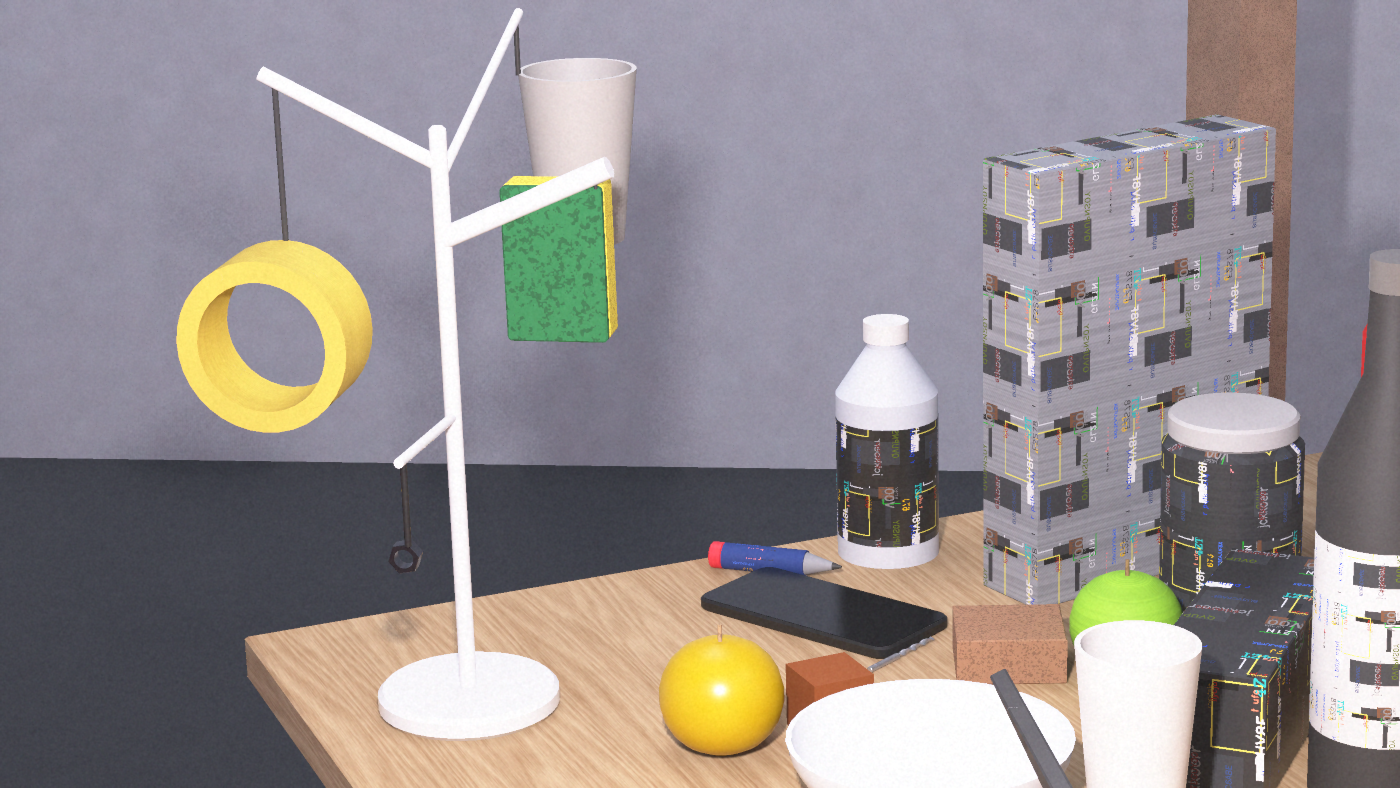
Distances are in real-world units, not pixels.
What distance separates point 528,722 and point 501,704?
0.76 inches

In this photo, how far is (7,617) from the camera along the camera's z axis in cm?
412.3

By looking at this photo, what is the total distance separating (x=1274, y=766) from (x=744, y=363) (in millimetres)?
2951

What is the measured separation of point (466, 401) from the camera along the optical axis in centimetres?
465.8

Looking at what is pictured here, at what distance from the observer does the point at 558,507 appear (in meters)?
4.485

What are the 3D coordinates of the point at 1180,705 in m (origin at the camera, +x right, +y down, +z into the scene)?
(0.246, 0.160, 1.555)

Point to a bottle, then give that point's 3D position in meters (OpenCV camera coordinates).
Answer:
(887, 453), at (0.122, 0.039, 1.979)

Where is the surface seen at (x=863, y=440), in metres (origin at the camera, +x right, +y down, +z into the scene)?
(0.107, 0.030, 1.981)

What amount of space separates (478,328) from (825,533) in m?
0.658

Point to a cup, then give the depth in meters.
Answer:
(581, 120), 1.851 meters

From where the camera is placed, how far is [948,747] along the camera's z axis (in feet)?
5.577

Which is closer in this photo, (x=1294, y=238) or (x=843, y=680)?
(x=843, y=680)

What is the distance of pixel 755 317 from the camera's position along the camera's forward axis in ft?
14.955

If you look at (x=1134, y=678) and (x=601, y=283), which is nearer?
(x=1134, y=678)

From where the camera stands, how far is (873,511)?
1993 mm

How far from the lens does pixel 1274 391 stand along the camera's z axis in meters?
3.360

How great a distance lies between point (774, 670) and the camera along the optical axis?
1715 mm

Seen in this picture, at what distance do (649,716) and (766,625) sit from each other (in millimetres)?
150

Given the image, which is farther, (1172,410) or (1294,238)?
(1294,238)
